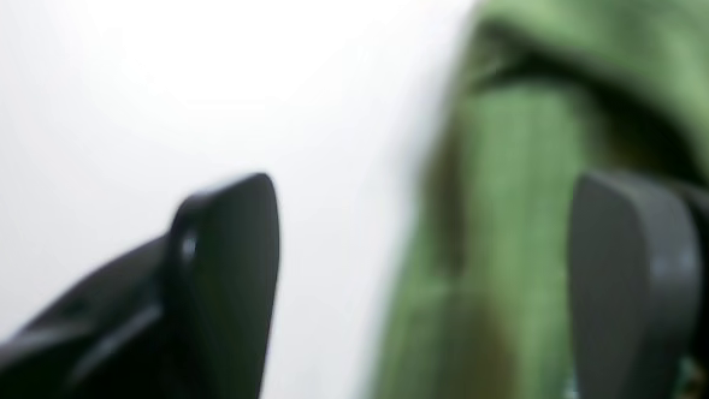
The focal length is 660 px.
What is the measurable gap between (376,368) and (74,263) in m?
0.078

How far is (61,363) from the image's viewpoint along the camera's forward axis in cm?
7.0

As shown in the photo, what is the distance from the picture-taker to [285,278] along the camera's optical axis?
6.77 inches

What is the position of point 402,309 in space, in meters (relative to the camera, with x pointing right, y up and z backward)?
(0.014, -0.031, -0.181)

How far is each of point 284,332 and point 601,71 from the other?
0.127 m

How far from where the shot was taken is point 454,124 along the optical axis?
0.192 meters

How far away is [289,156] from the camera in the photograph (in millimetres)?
177

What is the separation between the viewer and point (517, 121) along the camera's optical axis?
0.648ft

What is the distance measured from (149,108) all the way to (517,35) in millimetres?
108

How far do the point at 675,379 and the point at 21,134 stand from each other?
14.8 cm

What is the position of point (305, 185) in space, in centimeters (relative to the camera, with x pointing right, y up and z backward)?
(-1.2, 0.3, -17.7)

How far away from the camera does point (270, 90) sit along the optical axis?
0.586 ft

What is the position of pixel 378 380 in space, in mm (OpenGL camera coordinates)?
(7, -49, -175)

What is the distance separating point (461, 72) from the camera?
0.195m

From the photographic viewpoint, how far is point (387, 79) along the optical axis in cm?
18.8

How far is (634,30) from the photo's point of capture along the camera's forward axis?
0.209 meters

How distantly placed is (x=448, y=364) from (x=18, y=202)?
114mm

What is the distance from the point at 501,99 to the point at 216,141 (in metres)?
0.084
